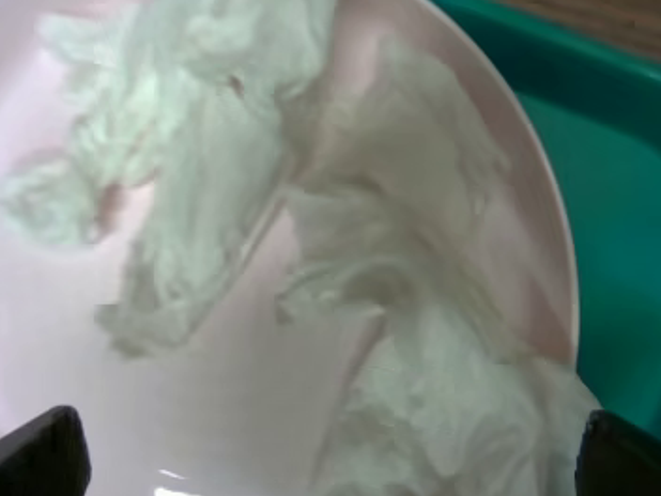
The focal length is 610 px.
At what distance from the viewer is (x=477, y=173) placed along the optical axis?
14.6 cm

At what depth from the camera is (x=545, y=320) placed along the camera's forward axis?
0.140m

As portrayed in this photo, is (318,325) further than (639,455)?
Yes

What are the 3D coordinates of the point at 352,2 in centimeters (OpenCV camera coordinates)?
(0.5, -6.0, 14.6)

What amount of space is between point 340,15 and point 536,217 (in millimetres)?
68

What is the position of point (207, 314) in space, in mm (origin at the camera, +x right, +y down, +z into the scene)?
(-34, 19, 172)

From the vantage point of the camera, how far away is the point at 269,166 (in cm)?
16.2

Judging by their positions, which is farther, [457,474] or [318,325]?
[318,325]

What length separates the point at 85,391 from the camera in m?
0.179

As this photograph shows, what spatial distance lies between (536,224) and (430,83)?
0.042m

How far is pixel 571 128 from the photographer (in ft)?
0.513

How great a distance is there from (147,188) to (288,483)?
0.298ft

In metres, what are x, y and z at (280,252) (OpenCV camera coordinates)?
(-0.013, 0.001, 0.166)

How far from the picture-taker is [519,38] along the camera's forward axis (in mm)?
144

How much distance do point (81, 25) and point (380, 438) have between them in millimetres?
133

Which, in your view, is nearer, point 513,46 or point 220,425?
point 513,46

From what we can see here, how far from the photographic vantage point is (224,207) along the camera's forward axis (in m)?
0.168

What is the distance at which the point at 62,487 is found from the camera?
89 millimetres

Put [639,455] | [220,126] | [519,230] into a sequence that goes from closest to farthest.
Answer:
[639,455], [519,230], [220,126]

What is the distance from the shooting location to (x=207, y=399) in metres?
0.174

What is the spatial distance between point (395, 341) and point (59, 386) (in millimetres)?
101

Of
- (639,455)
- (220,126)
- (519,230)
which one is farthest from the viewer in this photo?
(220,126)

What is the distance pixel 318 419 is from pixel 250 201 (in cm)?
6.2
